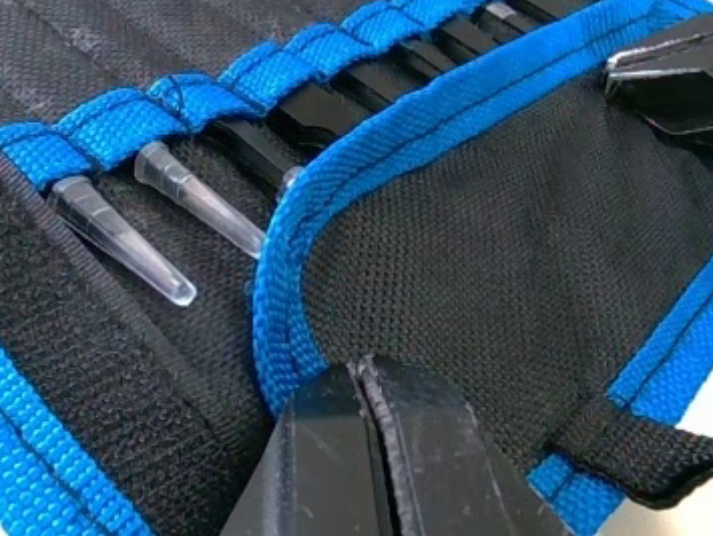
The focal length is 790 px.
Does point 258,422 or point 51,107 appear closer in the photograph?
point 258,422

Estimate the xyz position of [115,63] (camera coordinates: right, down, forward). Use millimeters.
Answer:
(-40, -34, 131)

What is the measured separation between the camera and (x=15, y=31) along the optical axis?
0.13 meters

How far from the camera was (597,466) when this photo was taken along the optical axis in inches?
4.27

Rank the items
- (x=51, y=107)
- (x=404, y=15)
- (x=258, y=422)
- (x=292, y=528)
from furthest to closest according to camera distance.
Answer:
(x=404, y=15) > (x=51, y=107) > (x=258, y=422) > (x=292, y=528)

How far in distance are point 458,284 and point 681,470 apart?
0.131 feet

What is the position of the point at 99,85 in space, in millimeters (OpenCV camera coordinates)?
(-41, -29, 126)

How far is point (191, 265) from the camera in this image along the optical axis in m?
0.11

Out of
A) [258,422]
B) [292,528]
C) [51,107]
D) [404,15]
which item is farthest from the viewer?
[404,15]

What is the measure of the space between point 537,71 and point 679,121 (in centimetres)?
3.2

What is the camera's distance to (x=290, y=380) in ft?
0.33

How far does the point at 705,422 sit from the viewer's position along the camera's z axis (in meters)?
0.13

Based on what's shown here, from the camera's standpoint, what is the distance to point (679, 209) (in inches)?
6.25

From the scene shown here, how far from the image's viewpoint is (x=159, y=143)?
120mm

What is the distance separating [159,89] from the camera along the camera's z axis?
129 mm

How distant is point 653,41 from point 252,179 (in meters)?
0.10

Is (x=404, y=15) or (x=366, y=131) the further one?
(x=404, y=15)

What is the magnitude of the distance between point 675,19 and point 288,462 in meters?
0.18

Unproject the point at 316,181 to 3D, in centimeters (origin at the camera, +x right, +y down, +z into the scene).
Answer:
(-0.6, -1.3, 11.9)

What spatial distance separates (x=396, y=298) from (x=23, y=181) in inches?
2.18

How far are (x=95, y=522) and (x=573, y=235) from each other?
0.311ft

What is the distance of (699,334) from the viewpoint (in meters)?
0.14
